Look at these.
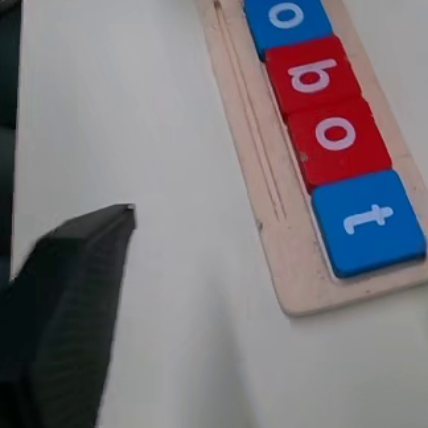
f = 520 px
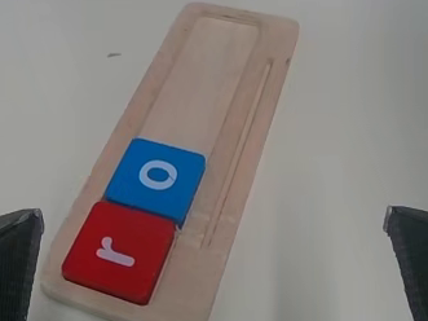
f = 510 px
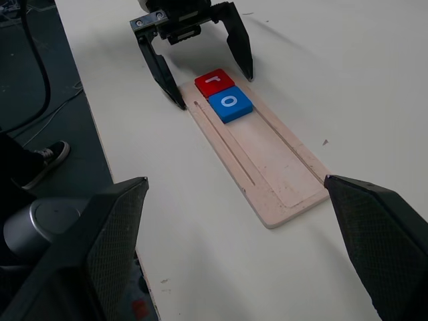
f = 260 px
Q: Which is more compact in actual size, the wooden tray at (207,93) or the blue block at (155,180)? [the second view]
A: the blue block
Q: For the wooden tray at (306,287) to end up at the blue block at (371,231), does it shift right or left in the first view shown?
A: right
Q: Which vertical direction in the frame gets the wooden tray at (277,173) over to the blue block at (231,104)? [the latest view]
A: up
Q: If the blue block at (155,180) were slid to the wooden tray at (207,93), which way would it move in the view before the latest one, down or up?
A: up
